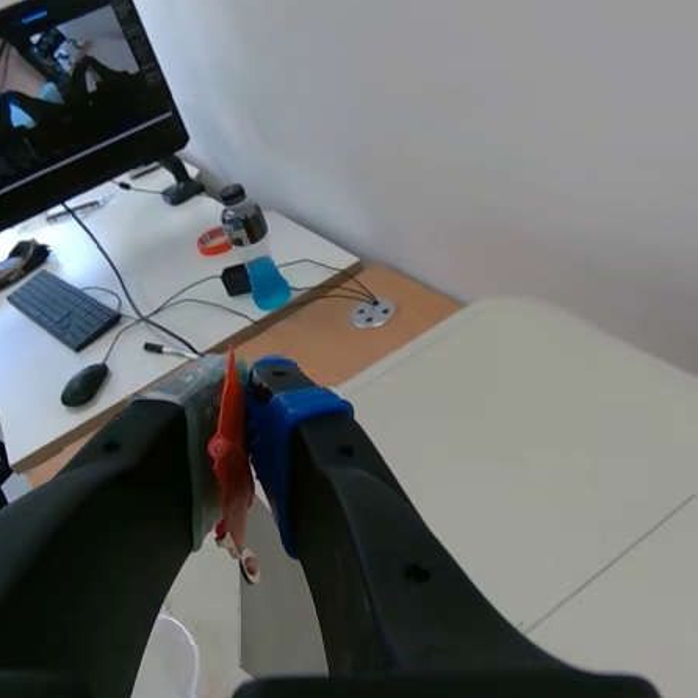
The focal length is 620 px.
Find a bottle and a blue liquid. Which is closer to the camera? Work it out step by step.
Bottle: pixel (243, 219), depth ≈ 98.9 cm
Blue liquid: pixel (271, 290), depth ≈ 109.5 cm
Comparison: 98.9 < 109.5
Answer: bottle
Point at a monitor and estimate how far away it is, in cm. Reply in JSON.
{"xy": [0, 118], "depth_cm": 120.7}
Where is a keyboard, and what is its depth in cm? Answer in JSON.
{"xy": [49, 299], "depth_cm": 134.7}
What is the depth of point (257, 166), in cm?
138.9
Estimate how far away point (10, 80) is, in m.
1.19
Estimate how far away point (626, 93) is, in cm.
55.6
